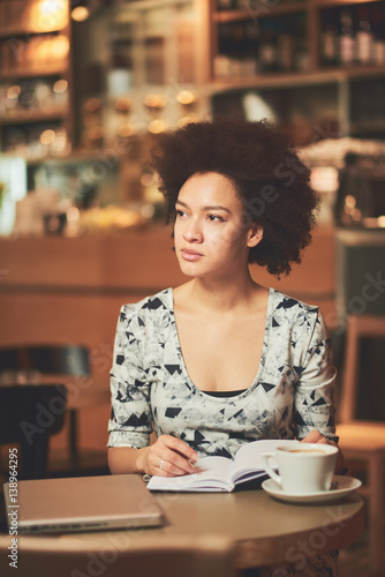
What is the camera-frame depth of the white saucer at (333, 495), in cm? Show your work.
Opposite edges: (262, 488), (361, 485)
Real span across the view ≈ 13.8 cm
Apparent span = √((361 − 262)² + (488 − 485)²) = 99 px
Focal length ≈ 810 px
Distance = focal length × real span ÷ apparent span = 810 × 13.8 ÷ 99 = 112.9 cm
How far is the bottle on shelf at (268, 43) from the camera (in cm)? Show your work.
Opposite edges: (265, 22), (268, 72)
Real span across the view ≈ 33.0 cm
Apparent span = √((268 − 265)² + (72 − 22)²) = 50 px
Distance = focal length × real span ÷ apparent span = 810 × 33.0 ÷ 50 = 534.6 cm
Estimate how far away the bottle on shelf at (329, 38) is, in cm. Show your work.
Opposite edges: (325, 13), (325, 66)
Real span across the view ≈ 32.8 cm
Apparent span = 66 − 13 = 53 px
Distance = focal length × real span ÷ apparent span = 810 × 32.8 ÷ 53 = 501.3 cm
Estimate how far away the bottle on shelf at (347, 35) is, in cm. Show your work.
Opposite edges: (347, 12), (346, 64)
Real span across the view ≈ 32.2 cm
Apparent span = √((347 − 346)² + (64 − 12)²) = 52 px
Distance = focal length × real span ÷ apparent span = 810 × 32.2 ÷ 52 = 501.6 cm
